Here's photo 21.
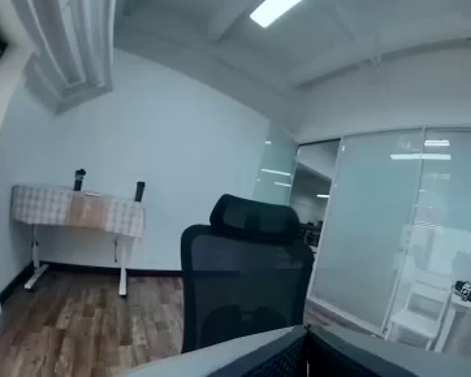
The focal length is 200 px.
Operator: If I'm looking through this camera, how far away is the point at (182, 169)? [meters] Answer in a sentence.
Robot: From where the picture was taken, the point at (182, 169) is about 2.5 m away.
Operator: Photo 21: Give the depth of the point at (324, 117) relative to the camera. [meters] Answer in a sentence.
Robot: The picture puts the point at (324, 117) at a depth of 2.8 m.
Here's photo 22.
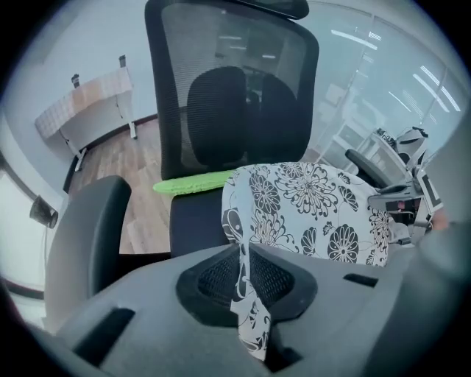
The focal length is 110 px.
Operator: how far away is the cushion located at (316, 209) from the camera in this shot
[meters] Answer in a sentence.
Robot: From the lens, the cushion located at (316, 209) is about 0.2 m away.
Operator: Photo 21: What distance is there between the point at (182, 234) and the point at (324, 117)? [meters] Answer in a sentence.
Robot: In the real scene, the point at (182, 234) and the point at (324, 117) are separated by 2.9 m, point to point.
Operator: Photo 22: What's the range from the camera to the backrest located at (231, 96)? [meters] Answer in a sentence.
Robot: The z-distance from the camera to the backrest located at (231, 96) is 0.2 m.
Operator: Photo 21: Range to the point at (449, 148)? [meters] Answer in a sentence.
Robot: Seen from the camera, the point at (449, 148) lies at a depth of 1.2 m.
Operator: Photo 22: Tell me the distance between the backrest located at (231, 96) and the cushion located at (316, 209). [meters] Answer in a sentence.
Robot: The backrest located at (231, 96) and the cushion located at (316, 209) are 0.3 m apart.
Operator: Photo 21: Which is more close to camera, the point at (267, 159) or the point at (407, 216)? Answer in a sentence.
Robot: For the point at (267, 159) versus the point at (407, 216), closer to the camera is the point at (407, 216).
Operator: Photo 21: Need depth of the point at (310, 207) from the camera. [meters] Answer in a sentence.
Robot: The camera's distance to the point at (310, 207) comes out to 2.8 m.
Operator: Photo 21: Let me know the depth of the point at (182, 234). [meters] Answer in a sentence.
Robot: The point at (182, 234) sits 0.7 m from the camera.
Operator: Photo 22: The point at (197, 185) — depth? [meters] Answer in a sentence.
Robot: The point at (197, 185) is at a depth of 0.3 m.
